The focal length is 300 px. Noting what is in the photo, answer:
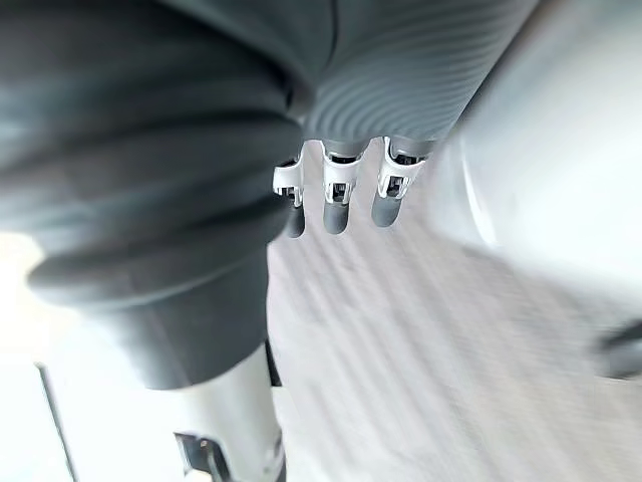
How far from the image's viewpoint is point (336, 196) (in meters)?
0.17

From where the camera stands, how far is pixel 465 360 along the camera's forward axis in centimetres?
53.5

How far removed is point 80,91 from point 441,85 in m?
0.08

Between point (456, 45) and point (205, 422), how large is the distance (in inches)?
3.96

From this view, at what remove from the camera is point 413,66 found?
0.07m

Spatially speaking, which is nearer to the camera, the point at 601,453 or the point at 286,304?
the point at 601,453

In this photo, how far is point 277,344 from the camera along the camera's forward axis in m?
0.76

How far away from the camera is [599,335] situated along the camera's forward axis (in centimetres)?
43.9

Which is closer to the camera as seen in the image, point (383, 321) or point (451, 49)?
point (451, 49)

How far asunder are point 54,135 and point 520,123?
24.0 cm

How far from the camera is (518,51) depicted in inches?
7.12

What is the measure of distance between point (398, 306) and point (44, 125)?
0.60 metres

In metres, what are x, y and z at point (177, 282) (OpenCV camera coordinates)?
(-0.026, 0.005, 0.058)

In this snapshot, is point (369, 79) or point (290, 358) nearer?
point (369, 79)

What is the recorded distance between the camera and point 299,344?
2.367 feet

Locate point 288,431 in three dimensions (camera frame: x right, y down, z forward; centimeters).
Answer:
(-6.3, 43.5, 75.0)

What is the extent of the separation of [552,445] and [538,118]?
532 mm

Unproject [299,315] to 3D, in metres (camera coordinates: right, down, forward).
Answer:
(-0.034, 0.146, 0.718)

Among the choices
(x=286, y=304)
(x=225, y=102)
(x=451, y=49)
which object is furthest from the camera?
(x=286, y=304)

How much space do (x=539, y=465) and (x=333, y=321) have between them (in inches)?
16.29

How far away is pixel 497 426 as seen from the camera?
1.686 feet

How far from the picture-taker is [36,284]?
0.163 ft

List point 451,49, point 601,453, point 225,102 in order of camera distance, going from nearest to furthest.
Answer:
point 225,102 → point 451,49 → point 601,453
